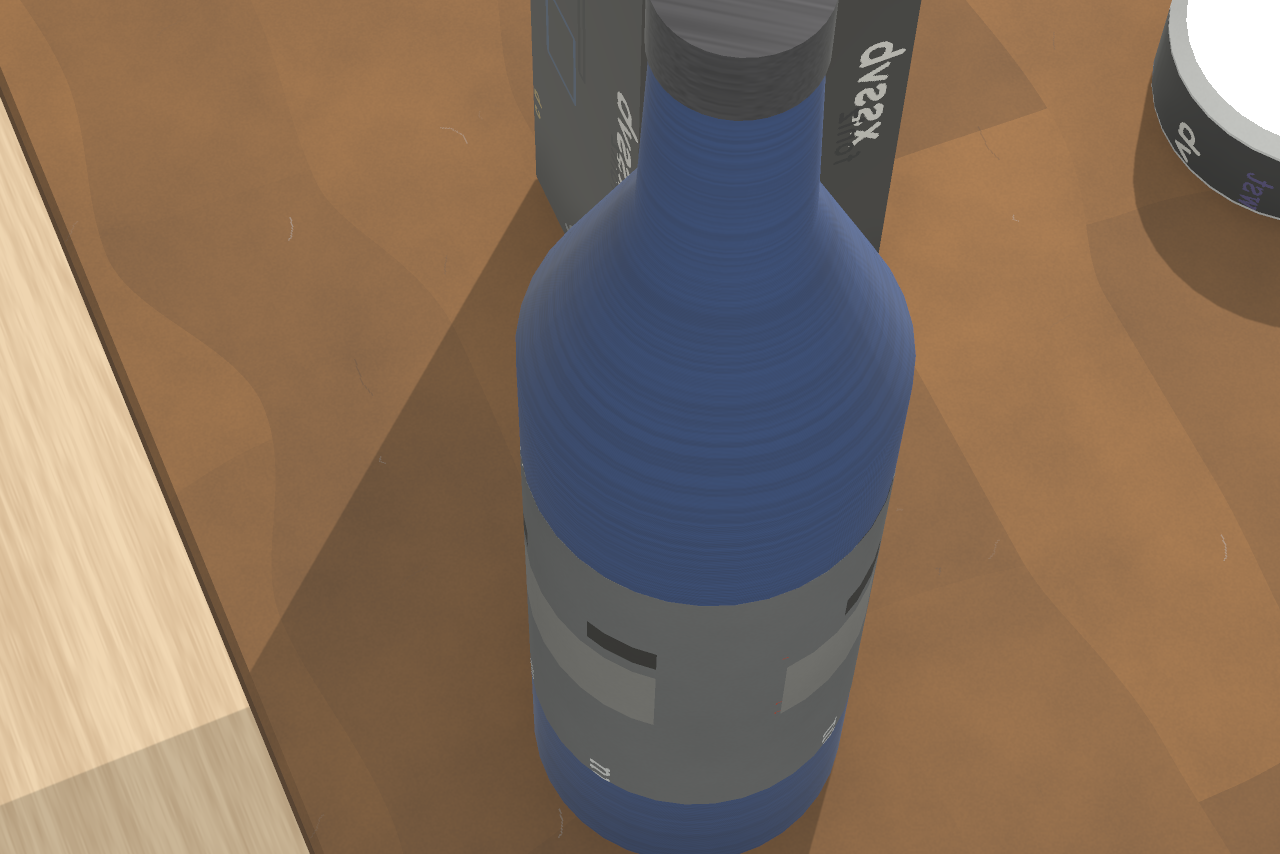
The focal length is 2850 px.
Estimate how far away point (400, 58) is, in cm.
79.6
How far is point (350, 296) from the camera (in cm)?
76.0
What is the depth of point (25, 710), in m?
1.40
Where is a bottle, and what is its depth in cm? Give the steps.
Location: (708, 447)
Endpoints: (519, 426), (903, 426)
Span in pixels = 903 - 519 = 384 px
Physical span ≈ 7.3 cm
Distance = focal length · physical span / span in pixels = 2850 · 7.3 / 384 = 54.2 cm
